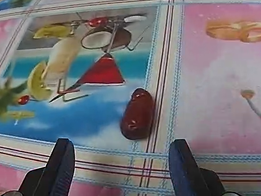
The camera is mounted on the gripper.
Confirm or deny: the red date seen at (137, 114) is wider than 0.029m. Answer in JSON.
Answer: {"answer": false}
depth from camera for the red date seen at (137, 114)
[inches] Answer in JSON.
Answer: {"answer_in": 5.8}
